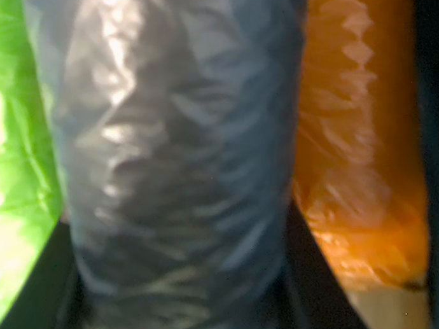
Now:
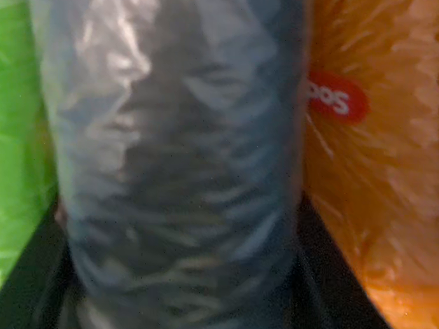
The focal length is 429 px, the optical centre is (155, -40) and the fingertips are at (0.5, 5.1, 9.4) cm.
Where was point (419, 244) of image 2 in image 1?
[353, 189]
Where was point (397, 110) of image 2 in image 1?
[327, 66]
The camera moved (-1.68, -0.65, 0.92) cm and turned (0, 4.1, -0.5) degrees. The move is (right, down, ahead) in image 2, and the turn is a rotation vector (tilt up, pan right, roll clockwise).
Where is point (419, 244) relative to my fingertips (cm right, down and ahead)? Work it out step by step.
In image 1: (353, 189)
Lens distortion: small
Without the rotation = (353, 189) rotated by (0, -4.1, 0.5) degrees = (315, 184)
Disparity in x = 315 - 419 = -104 px
Pixels from centre = 315 - 155 = 160 px
Depth = (focal length * move right - pixels from centre * move ahead) / disparity = (429 * (-1.68) - 160 * 0.92) / (-104) = (-720.72 - 147.2) / (-104) = -867.92 / (-104) = 8.3 cm
Right of the camera: about 5.2 cm
Down from the camera: about 5.2 cm
Offset = (right, down, depth) - fingertips = (5.2, 5.2, 8.3) - (0.5, 5.1, 9.4) = (4.7, 0.1, -1.1) cm
Is that point where the fingertips would close? maybe
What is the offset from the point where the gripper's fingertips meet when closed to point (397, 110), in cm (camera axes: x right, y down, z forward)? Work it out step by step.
In image 1: (327, 66)
Lens distortion: small
Without the rotation = (327, 66) rotated by (0, -4.1, 0.5) degrees = (291, 65)
Disparity in x = 291 - 397 = -106 px
Pixels from centre = 291 - 155 = 136 px
Depth = (focal length * move right - pixels from centre * move ahead) / disparity = (429 * (-1.68) - 136 * 0.92) / (-106) = (-720.72 - 125.12) / (-106) = -845.84 / (-106) = 8.0 cm
Right of the camera: about 4.5 cm
Down from the camera: about 2.6 cm
Offset = (right, down, depth) - fingertips = (4.5, 2.6, 8.0) - (0.5, 5.1, 9.4) = (4.0, -2.5, -1.4) cm
Is that point where the fingertips would close? no
